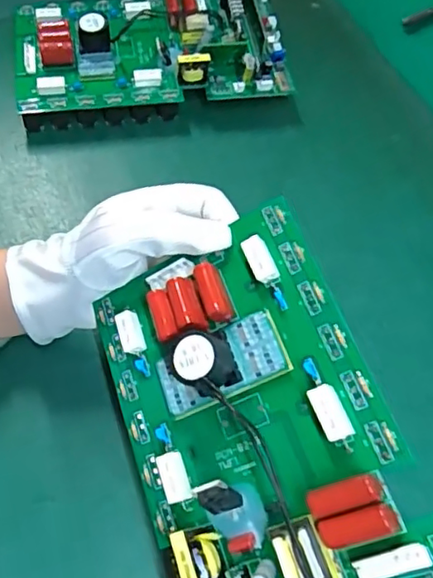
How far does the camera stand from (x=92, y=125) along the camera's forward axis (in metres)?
0.47

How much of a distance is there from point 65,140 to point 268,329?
276 mm

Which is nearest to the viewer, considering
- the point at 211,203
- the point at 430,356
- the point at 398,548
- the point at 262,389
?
the point at 398,548

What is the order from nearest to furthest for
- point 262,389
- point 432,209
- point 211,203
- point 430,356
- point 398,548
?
point 398,548, point 262,389, point 211,203, point 430,356, point 432,209

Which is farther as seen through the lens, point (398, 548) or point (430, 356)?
point (430, 356)

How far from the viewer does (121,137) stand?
0.47 meters

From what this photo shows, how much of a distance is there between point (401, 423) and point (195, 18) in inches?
13.70

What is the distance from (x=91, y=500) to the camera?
1.168ft

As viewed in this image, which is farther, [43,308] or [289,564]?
[43,308]

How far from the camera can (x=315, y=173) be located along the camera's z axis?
0.49m

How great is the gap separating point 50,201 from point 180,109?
139 mm

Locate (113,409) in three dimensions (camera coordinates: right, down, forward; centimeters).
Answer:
(-7.0, 7.8, 37.6)

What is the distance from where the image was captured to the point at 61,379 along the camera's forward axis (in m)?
0.38

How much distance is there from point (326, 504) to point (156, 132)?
0.33 metres

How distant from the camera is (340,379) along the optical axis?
266 mm

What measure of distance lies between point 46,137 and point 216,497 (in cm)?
32.7

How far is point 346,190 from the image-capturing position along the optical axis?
48.8 cm

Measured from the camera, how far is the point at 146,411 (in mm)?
304

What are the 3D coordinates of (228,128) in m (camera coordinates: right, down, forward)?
(0.007, -0.139, 0.490)

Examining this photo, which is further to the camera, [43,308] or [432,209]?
[432,209]

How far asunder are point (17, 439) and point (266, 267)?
0.660 ft

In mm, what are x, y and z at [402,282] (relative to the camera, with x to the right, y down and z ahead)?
(136, -7, 457)

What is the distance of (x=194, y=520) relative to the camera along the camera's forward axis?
0.28 meters
